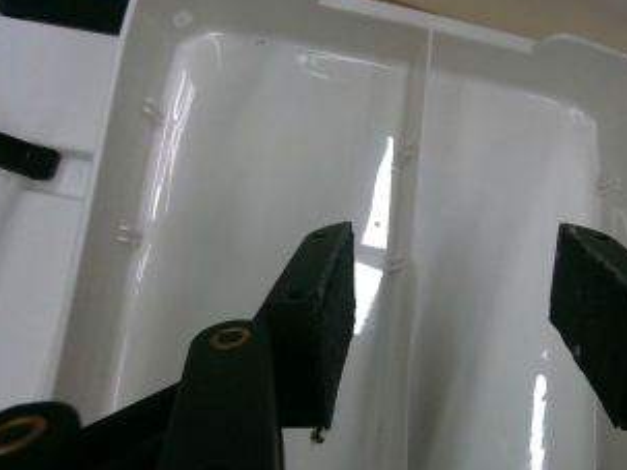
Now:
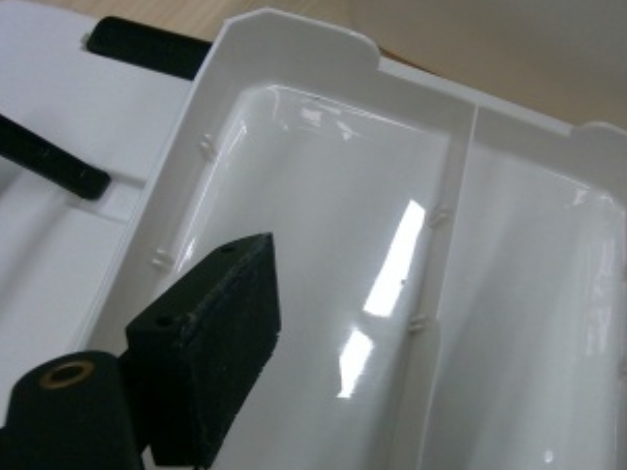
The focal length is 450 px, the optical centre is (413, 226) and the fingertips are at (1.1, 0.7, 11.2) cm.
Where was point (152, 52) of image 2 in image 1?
[70, 8]
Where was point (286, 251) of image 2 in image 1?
[257, 210]
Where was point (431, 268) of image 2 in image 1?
[402, 208]
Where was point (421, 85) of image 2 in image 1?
[368, 16]
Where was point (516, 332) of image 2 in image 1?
[493, 259]
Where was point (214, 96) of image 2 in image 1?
[146, 54]
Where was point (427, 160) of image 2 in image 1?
[386, 95]
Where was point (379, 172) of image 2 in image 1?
[338, 115]
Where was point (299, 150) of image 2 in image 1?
[251, 100]
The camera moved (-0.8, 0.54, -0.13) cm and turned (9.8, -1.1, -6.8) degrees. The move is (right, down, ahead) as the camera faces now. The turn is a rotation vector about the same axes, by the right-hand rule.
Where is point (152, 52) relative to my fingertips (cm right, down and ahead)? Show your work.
In image 1: (70, 8)
Lens distortion: small
Corrected for the turn = (70, 8) rotated by (-9.8, 1.1, 6.8) degrees = (128, 64)
Shift in x = 128 - 152 = -24 px
Pixels from centre = 128 - 413 = -285 px
Depth = (focal length × move right - pixels from centre × move ahead) / shift = (450 × (-0.8) - (-285) × (-0.13)) / (-24) = (-360 - 37.05) / (-24) = -397.05 / (-24) = 16.5 cm
Right of the camera ≈ -9.7 cm
Down from the camera ≈ -6.5 cm
Offset = (right, down, depth) - fingertips = (-9.7, -6.5, 16.5) - (1.1, 0.7, 11.2) = (-10.8, -7.2, 5.3) cm
Would the fingertips close on that exact spot? no
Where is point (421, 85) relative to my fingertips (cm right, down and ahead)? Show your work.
In image 1: (368, 16)
Lens distortion: small
Corrected for the turn = (368, 16) rotated by (-9.8, 1.1, 6.8) degrees = (398, 101)
Shift in x = 398 - 421 = -23 px
Pixels from centre = 398 - 413 = -15 px
Depth = (focal length × move right - pixels from centre × move ahead) / shift = (450 × (-0.8) - (-15) × (-0.13)) / (-23) = (-360 - 1.95) / (-23) = -361.95 / (-23) = 15.7 cm
Right of the camera = (x - centre x) × depth / focal length = (421 - 413) × 15.7 / 450 = 0.3 cm
Down from the camera = (y - centre y) × depth / focal length = (85 - 226) × 15.7 / 450 = -4.9 cm
Offset = (right, down, depth) - fingertips = (0.3, -4.9, 15.7) - (1.1, 0.7, 11.2) = (-0.8, -5.6, 4.5) cm
Would the fingertips close on that exact spot? no
